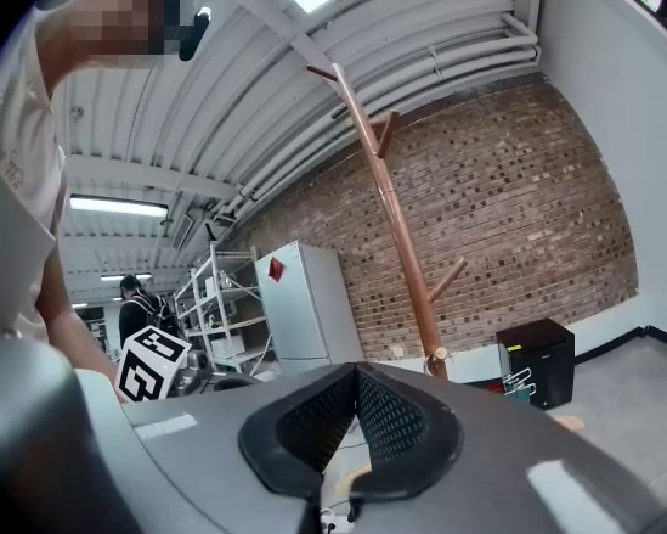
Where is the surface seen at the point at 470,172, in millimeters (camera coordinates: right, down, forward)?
(1027, -742, 1089)

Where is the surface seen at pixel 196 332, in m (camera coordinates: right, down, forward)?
(-2.206, 1.017, 2.534)

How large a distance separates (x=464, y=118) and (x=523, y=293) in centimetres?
148.8

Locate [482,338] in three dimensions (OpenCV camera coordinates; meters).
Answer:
(1.116, 0.548, 1.067)

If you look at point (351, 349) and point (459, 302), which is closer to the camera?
point (459, 302)

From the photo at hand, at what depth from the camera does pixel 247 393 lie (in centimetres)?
6.7

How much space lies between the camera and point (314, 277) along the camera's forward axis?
4.369 feet

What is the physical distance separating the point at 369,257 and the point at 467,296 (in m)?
0.860

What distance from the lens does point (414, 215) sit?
1361mm

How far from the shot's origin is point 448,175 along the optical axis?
1.190m

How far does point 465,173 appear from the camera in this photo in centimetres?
111.1

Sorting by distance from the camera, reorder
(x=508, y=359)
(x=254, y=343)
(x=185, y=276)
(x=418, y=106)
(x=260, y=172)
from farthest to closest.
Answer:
(x=185, y=276) → (x=254, y=343) → (x=260, y=172) → (x=418, y=106) → (x=508, y=359)

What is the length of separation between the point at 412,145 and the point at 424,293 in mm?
1616

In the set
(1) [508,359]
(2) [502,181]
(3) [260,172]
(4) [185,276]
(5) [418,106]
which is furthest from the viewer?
(4) [185,276]

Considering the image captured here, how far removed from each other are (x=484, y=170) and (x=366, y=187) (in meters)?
1.002

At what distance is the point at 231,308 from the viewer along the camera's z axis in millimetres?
2898

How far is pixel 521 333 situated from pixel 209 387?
1512mm

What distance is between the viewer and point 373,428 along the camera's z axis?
66mm

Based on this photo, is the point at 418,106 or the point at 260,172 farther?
the point at 260,172

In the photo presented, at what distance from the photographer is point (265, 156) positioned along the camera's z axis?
6.558 feet

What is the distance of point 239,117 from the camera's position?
1.407 meters

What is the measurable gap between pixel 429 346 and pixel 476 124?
5.889 ft

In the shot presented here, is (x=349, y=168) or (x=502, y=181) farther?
(x=349, y=168)
